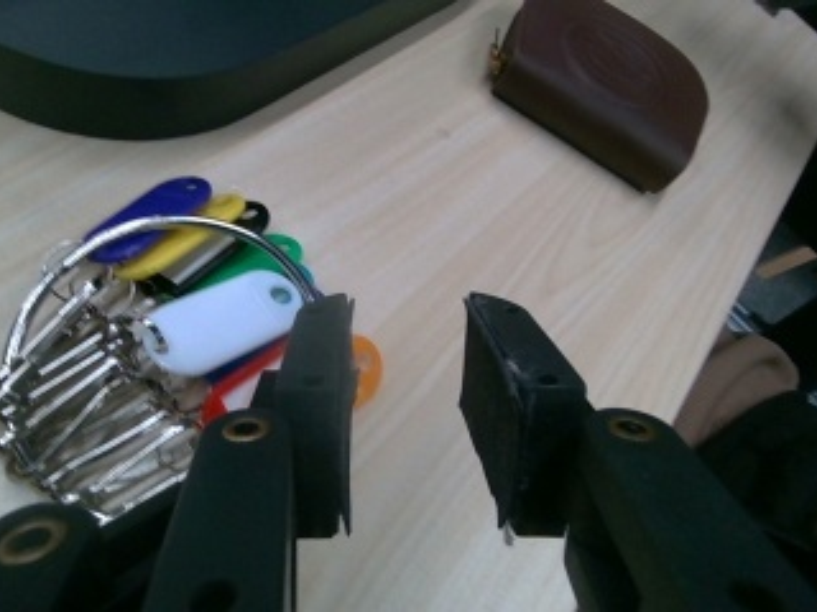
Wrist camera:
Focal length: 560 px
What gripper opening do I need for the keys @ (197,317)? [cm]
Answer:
6.0
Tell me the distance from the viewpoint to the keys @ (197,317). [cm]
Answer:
14.9
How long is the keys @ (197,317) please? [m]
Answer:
0.099
